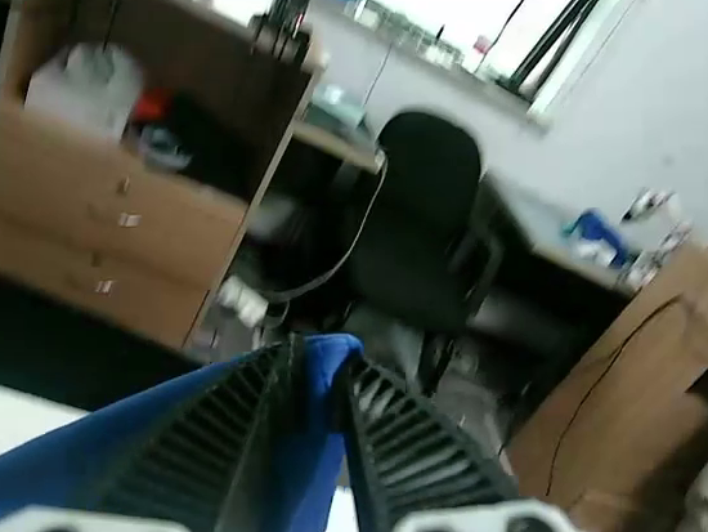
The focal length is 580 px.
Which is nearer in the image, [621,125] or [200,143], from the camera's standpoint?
[200,143]

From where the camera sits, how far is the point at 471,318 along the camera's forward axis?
1.78 m

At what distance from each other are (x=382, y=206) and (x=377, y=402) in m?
1.94

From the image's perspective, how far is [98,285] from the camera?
1644mm

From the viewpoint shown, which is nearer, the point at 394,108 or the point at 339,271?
the point at 339,271

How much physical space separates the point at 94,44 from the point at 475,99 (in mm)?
1313

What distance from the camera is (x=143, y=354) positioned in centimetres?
136.8

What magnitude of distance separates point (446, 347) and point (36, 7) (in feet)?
4.69

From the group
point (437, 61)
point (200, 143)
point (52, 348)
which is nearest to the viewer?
point (52, 348)

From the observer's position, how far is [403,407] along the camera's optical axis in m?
0.11

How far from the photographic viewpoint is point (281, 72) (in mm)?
1617

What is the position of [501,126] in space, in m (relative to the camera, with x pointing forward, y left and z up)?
(2.243, -0.565, 0.534)

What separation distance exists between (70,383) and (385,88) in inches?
58.71

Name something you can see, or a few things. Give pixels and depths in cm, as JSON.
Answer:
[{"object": "black chair", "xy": [422, 217], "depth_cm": 206.4}, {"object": "blue shirt", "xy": [76, 501], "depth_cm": 8.2}]

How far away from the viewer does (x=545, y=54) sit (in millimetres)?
2200

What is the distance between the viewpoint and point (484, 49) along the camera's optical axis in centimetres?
222.7

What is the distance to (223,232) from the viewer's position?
1.57m

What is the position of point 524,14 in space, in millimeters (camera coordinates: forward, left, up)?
(2159, -627, 923)
